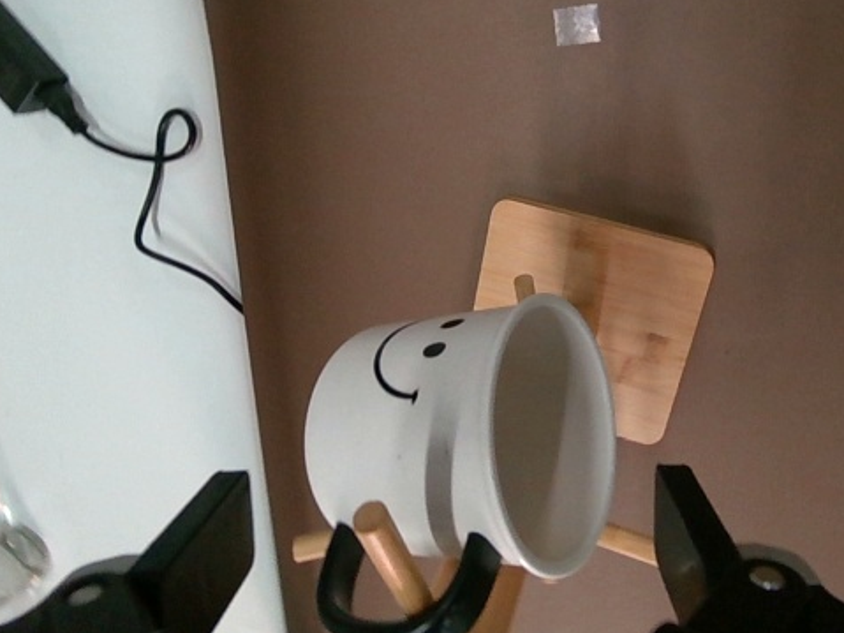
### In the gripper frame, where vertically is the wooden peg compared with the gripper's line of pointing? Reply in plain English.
Viewed through the wrist-mounted camera, the wooden peg is displaced vertically from the gripper's boresight by 1.1 inches down.

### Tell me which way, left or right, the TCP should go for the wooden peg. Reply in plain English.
For alignment with the wooden peg, the direction of travel is left.

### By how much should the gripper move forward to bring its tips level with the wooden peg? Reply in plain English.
The remaining forward travel before the fingers are even with the wooden peg is 0.6 inches.

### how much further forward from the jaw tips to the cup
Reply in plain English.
Only counting the approach direction, the cup is forward of the fingertip plane by 1.5 inches.

